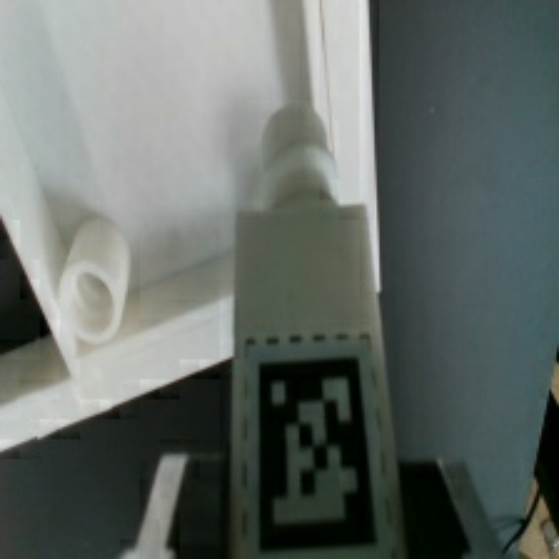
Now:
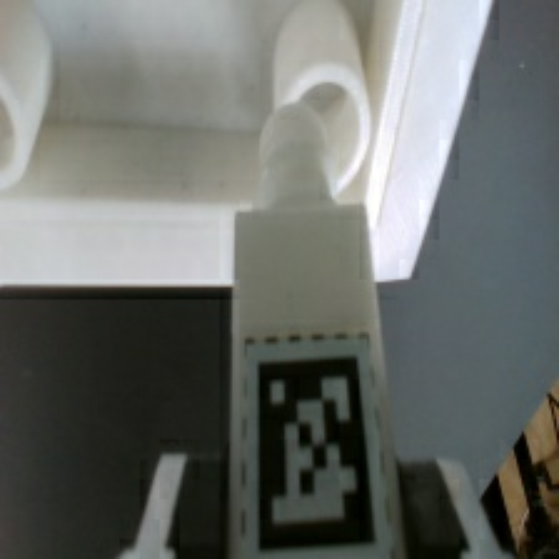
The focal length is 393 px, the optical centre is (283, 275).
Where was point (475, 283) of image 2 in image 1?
[451, 280]
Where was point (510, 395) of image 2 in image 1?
[520, 367]
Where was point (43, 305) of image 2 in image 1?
[137, 427]
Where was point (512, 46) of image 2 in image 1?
[419, 101]
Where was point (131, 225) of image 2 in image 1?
[184, 332]
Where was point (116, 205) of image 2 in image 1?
[173, 322]
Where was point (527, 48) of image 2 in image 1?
[431, 96]
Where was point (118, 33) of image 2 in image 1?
[165, 219]
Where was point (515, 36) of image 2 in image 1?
[419, 94]
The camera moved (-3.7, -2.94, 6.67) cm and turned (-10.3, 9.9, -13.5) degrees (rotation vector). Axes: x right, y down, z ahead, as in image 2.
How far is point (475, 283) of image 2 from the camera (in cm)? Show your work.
In image 1: (451, 280)
Lens distortion: small
Corrected for the turn = (451, 280) rotated by (10.3, -9.9, 13.5) degrees = (379, 241)
Disparity in x = 379 − 475 = -96 px
Pixels from centre = 379 − 283 = 96 px
Depth = (focal length × move right − pixels from centre × move ahead) ÷ disparity = (393 × (-3.7) − 96 × 6.67) ÷ (-96) = (-1454.1 − 640.32) ÷ (-96) = -2094.42 ÷ (-96) = 21.8 cm
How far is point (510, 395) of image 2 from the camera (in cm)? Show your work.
In image 1: (520, 367)
Lens distortion: small, but non-square pixels can throw off triangulation
Depth ≈ 28.0 cm
